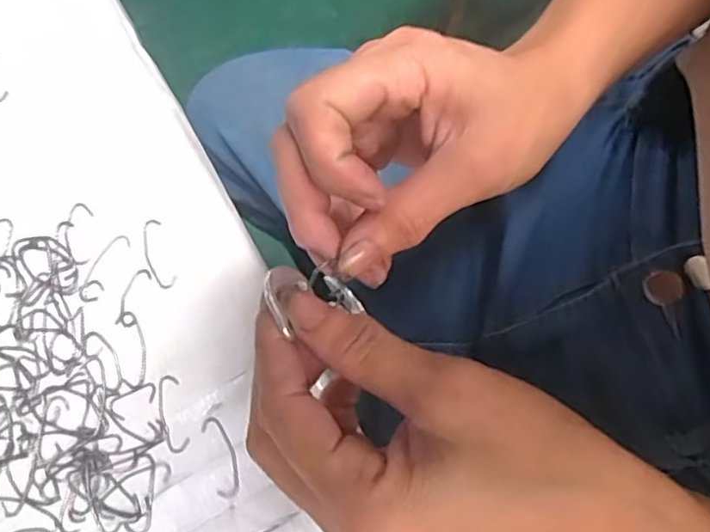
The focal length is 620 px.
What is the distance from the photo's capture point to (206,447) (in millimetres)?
315

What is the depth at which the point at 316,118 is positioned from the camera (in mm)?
190

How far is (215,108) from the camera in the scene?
0.55 metres

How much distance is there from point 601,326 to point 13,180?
328mm

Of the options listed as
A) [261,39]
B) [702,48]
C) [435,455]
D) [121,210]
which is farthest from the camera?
[261,39]

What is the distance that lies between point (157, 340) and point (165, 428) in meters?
0.05

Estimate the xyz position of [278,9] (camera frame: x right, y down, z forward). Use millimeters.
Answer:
(-159, -529, 1293)

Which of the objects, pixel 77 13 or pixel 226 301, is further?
pixel 77 13

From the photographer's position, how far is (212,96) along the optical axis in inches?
21.84

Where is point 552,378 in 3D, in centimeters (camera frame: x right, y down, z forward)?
(11.2, 6.4, 35.7)

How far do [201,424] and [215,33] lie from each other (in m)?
1.12

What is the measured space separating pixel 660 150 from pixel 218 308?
24.3 cm

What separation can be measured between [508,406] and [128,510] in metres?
0.22

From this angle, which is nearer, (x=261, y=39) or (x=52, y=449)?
(x=52, y=449)

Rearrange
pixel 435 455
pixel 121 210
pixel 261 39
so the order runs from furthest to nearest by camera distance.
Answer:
pixel 261 39 > pixel 121 210 > pixel 435 455

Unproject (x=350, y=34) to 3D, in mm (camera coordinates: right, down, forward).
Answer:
(-10, -502, 1368)

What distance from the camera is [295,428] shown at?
6.87 inches

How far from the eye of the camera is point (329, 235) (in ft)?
0.69

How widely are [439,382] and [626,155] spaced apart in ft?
0.73

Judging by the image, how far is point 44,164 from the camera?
0.35 meters

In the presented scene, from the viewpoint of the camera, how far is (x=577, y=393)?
0.34 m

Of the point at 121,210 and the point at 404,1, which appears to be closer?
the point at 121,210

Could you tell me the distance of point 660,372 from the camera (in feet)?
1.00
